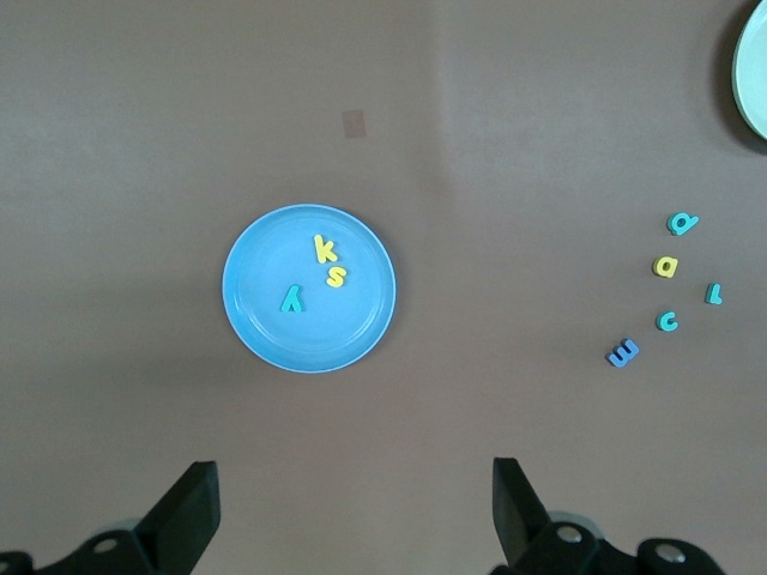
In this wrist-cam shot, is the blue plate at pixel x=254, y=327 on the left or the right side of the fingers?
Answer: left
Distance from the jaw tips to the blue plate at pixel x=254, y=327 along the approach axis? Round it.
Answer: 39 centimeters
